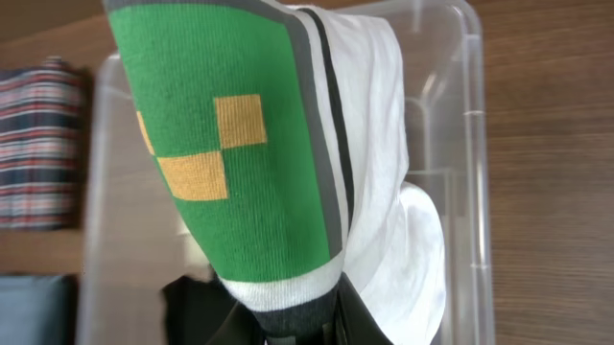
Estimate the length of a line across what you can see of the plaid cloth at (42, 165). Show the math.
Physical span ~ 21.1 cm
Edges: (42, 65), (42, 229)
Span in pixels = 229 - 65 = 164 px
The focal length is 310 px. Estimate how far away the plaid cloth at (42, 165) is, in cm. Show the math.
Distance = focal length * physical span / span in pixels = 310 * 21.1 / 164 = 39.9 cm
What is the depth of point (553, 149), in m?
0.270
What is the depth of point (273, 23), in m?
0.066
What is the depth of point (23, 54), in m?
0.498
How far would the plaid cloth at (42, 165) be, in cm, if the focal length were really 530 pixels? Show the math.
Distance = focal length * physical span / span in pixels = 530 * 21.1 / 164 = 68.2 cm
